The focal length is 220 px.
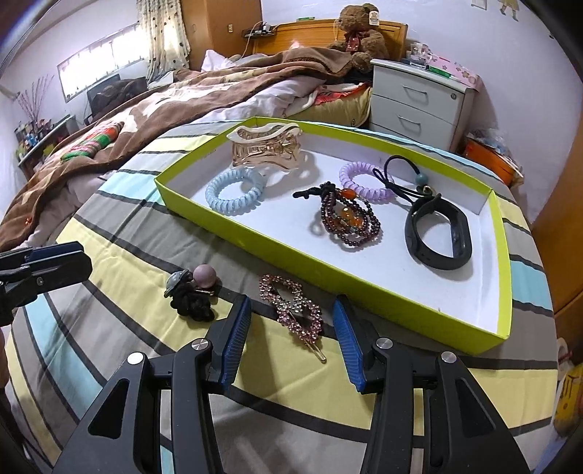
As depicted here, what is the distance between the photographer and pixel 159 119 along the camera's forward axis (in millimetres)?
525

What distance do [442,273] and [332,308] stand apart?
0.08m

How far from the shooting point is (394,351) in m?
0.07

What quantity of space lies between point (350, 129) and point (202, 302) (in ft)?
0.91

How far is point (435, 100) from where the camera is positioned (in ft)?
1.85

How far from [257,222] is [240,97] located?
0.70 meters

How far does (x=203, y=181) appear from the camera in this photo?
20.7 cm

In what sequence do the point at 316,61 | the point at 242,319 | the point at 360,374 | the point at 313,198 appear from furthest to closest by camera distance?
the point at 316,61
the point at 313,198
the point at 242,319
the point at 360,374

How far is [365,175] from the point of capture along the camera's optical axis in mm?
199

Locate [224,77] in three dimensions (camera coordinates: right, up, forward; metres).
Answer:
(-0.354, 0.904, 0.929)

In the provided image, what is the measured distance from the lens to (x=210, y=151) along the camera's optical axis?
0.21 meters

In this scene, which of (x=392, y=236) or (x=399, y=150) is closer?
(x=392, y=236)

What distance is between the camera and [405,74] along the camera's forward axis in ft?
1.90

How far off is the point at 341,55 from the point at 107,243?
1185mm

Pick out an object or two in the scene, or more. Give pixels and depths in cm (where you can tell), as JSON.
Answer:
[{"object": "black bear hair tie", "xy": [191, 295]}, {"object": "beaded bracelet", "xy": [345, 219]}, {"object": "blue coil tie", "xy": [235, 191]}, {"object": "purple coil tie", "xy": [364, 181]}, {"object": "pink rhinestone hair clip", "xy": [282, 292], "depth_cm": 13.2}, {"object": "black band", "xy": [437, 233]}]

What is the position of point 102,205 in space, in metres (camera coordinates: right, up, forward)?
(-0.242, 0.052, 0.211)

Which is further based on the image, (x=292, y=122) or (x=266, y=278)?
(x=292, y=122)

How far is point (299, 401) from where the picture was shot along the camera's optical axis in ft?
0.30
